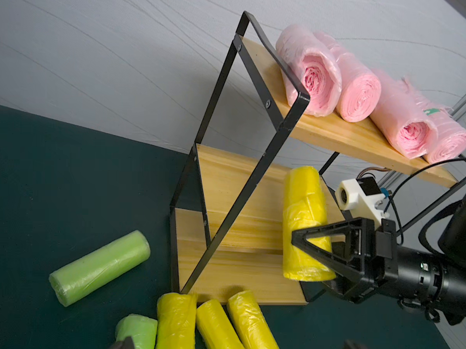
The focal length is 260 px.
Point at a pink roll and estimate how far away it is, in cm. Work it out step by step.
Pixel: (303, 52)
Edge pixels: (296, 75), (334, 58)
Span in pixels = sqrt((334 - 296)**2 + (75 - 58)**2) = 42 px
Physical span ~ 3.6 cm
Distance from the camera = focal length * physical span / span in pixels = 260 * 3.6 / 42 = 22.3 cm
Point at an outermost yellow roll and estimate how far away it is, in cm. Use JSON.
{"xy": [244, 310], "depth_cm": 42.7}
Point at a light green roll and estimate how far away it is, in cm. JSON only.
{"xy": [81, 276], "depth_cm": 36.4}
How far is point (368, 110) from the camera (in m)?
0.291
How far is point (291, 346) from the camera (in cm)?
48.2
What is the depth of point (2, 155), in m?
0.473
